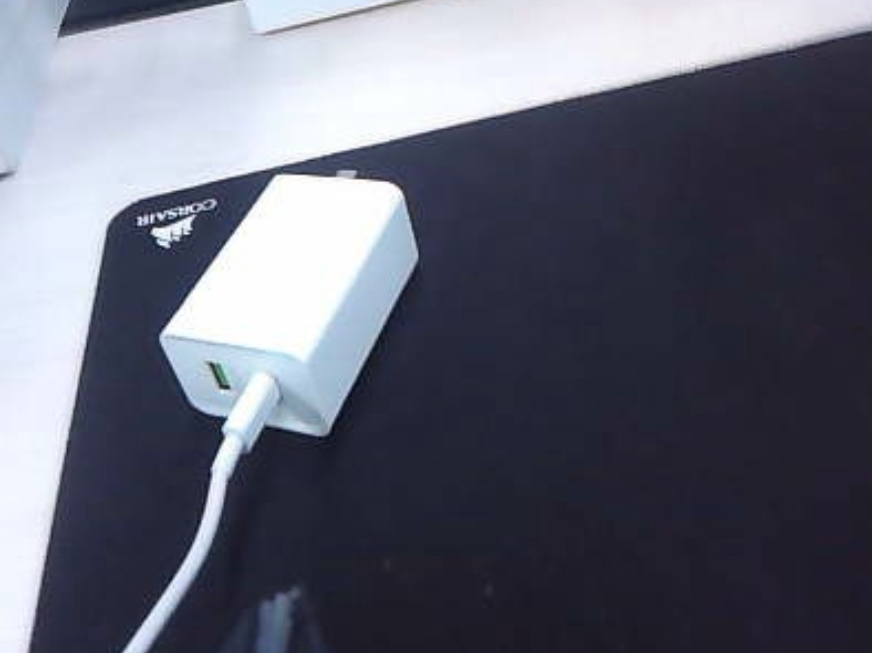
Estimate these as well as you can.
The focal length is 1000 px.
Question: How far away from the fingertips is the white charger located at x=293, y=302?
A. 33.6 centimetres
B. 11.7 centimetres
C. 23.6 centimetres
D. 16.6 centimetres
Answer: D. 16.6 centimetres

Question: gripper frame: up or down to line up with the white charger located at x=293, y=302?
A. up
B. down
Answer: B. down

